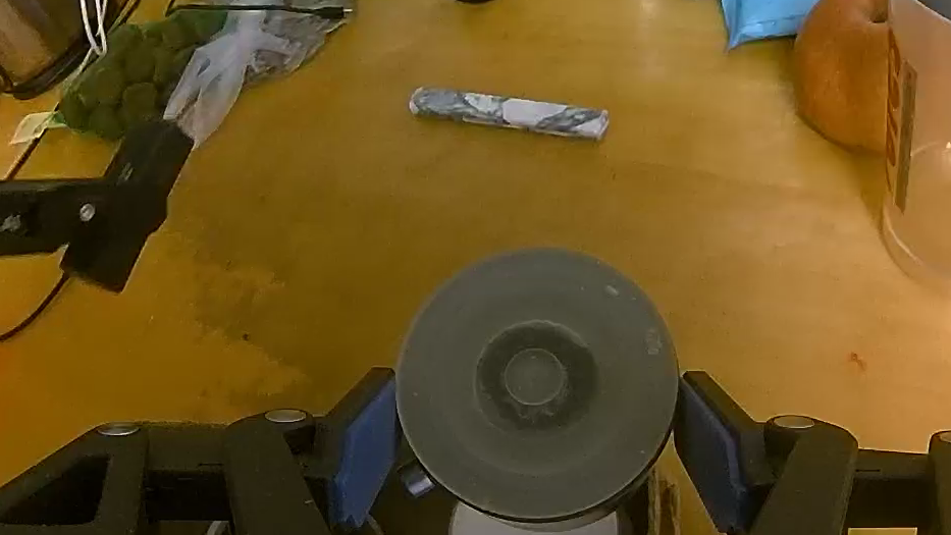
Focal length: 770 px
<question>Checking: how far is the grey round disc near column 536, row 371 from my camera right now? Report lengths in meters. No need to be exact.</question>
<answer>The z-distance from the camera to the grey round disc near column 536, row 371 is 0.13 meters.</answer>
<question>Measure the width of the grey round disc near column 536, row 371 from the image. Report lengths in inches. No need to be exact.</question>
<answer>To fit around the grey round disc near column 536, row 371, the fingers should spread 2 inches.</answer>
